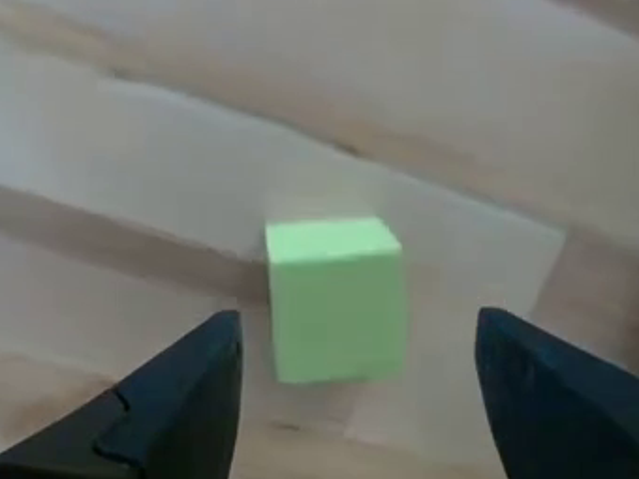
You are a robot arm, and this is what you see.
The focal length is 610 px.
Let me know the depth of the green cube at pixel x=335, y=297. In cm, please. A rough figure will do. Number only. 14
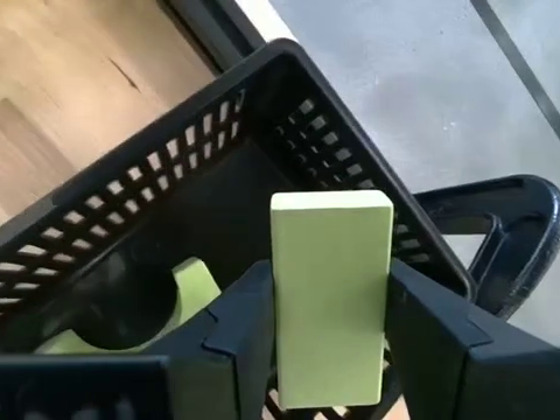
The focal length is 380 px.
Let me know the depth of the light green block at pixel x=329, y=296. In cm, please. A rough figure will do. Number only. 10
